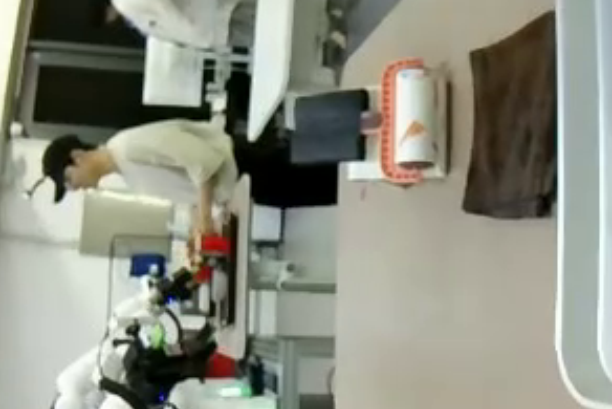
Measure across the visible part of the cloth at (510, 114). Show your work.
Real size ≈ 16.7 cm
Endpoints: (510, 36), (510, 217)
Size in pixels = 217 − 36 = 181 px
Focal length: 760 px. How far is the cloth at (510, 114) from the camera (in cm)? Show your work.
Depth = focal length × real size ÷ size in pixels = 760 × 16.7 ÷ 181 = 70.1 cm
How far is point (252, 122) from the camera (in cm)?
238.0
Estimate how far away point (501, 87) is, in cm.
69.5
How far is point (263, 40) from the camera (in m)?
2.35
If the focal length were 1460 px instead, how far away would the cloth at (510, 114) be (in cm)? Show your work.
Depth = focal length × real size ÷ size in pixels = 1460 × 16.7 ÷ 181 = 134.7 cm
